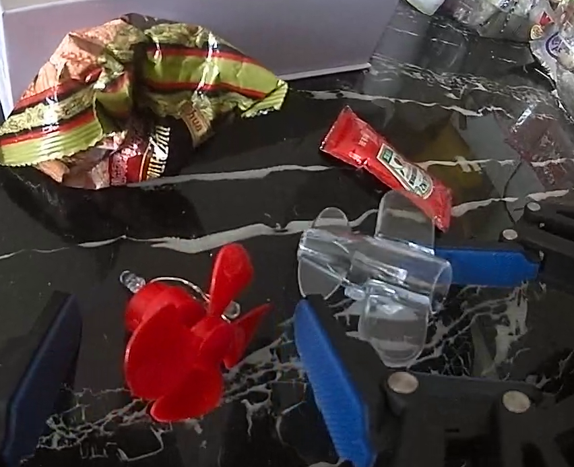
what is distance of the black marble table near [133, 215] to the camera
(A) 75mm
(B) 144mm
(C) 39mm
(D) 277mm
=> (B)
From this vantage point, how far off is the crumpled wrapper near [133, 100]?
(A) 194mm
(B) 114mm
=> (B)
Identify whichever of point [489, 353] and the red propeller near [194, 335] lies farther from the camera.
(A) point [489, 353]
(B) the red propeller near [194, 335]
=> (A)
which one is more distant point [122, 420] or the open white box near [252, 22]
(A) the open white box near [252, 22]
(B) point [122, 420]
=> (A)
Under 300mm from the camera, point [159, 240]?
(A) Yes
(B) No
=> (A)
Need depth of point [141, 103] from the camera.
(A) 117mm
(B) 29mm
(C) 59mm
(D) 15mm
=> (A)
